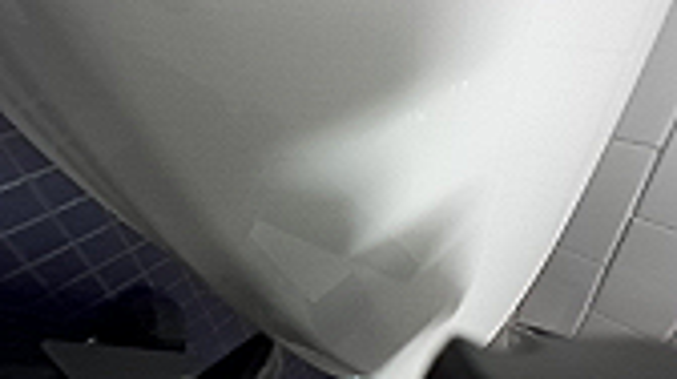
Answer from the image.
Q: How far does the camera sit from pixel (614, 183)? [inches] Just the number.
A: 14.2
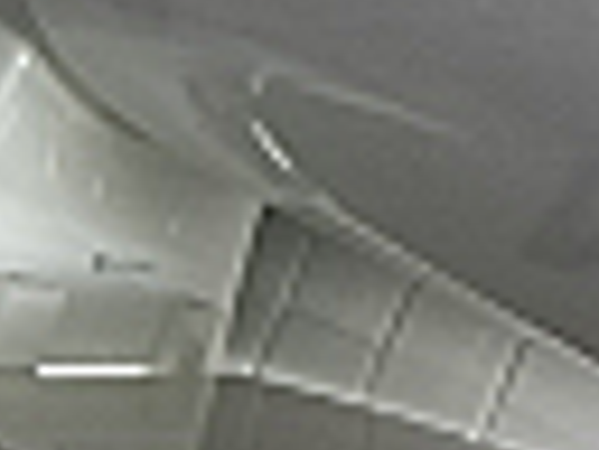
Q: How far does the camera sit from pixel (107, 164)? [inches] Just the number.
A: 14.5
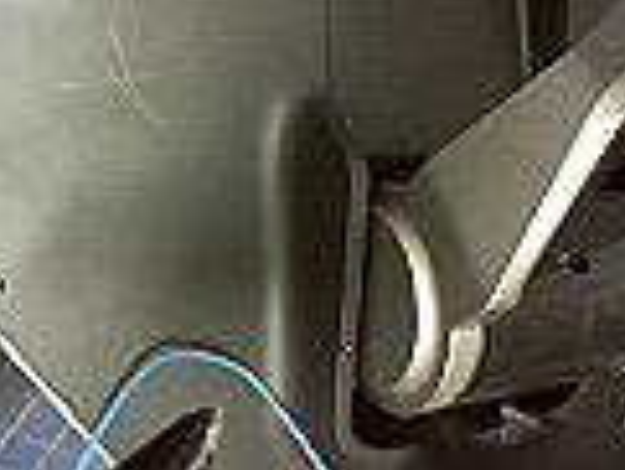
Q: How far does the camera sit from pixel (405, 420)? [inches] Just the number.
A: 12.5
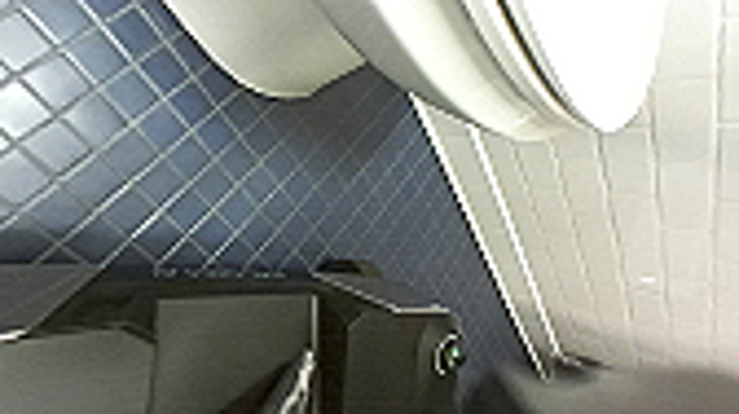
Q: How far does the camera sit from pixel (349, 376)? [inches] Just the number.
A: 16.8
